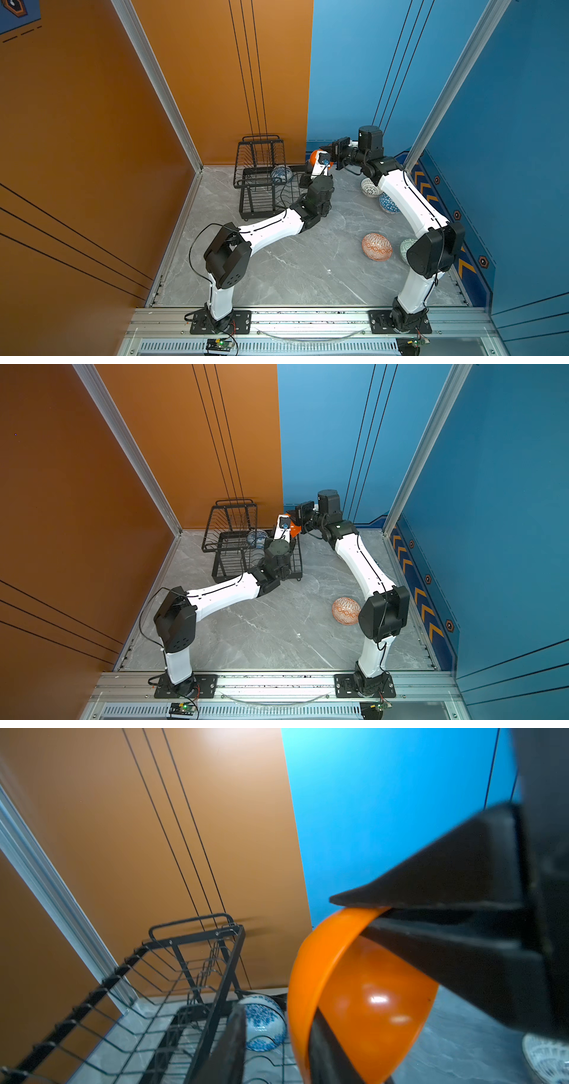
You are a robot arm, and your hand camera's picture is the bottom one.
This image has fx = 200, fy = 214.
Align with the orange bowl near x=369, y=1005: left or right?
Right.
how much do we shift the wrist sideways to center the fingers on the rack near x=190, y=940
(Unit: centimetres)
15.9 centimetres left.
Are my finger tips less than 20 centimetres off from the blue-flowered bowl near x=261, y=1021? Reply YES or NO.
NO.
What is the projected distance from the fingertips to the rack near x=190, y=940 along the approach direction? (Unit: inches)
Around 9.7 inches.
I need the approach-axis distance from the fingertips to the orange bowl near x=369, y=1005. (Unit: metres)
Around 0.033 metres.
